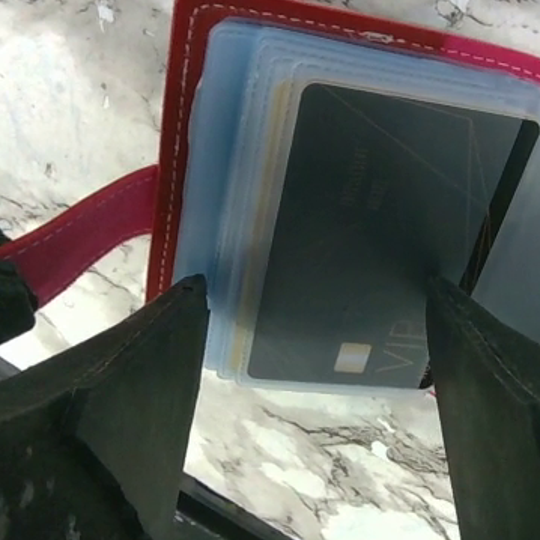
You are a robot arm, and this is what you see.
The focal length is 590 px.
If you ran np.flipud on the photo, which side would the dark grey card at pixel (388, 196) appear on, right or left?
right
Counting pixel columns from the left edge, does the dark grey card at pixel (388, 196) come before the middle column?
no
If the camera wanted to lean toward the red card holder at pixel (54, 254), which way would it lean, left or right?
left
